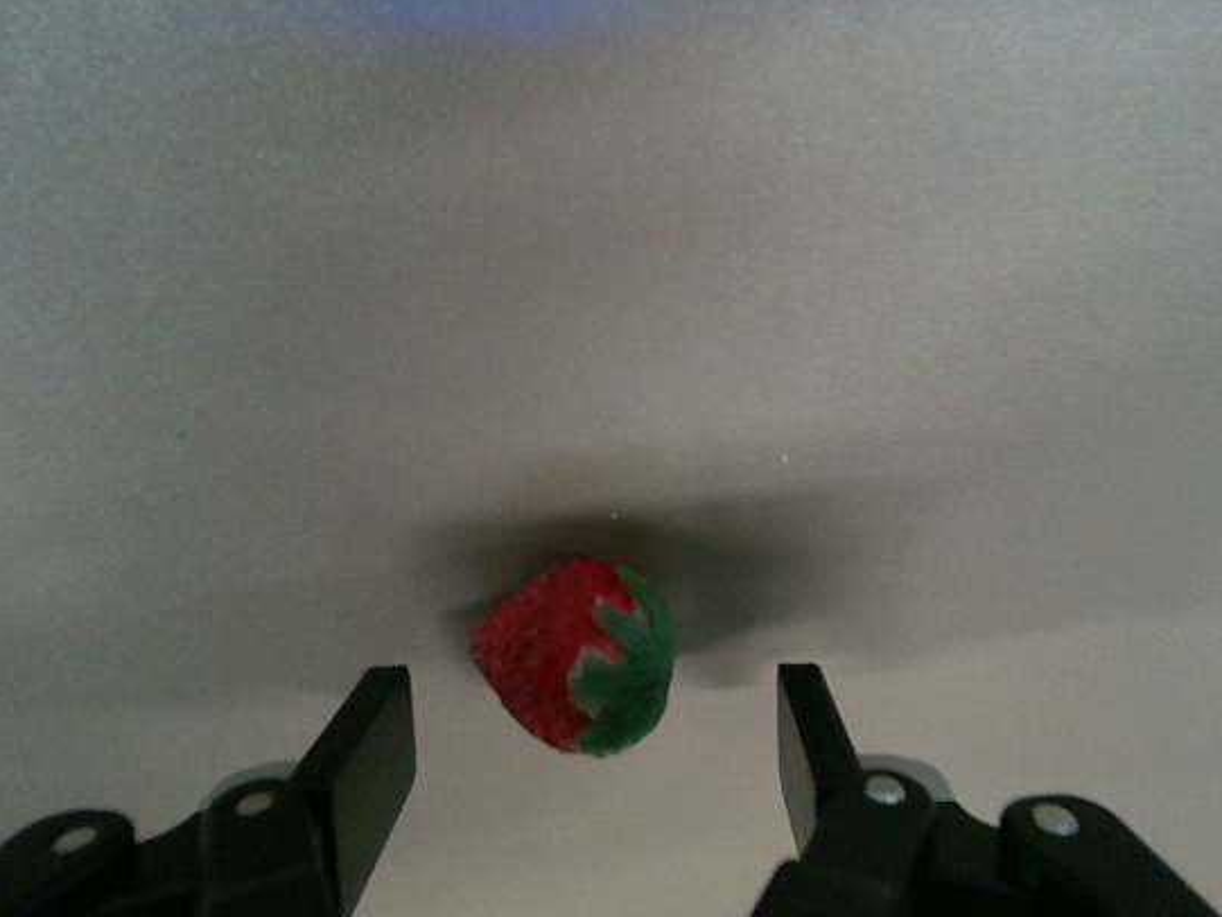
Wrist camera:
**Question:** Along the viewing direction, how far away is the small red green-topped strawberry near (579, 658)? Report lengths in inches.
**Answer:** 6in.

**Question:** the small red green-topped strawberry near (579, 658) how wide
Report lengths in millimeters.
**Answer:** 31mm, roughly.

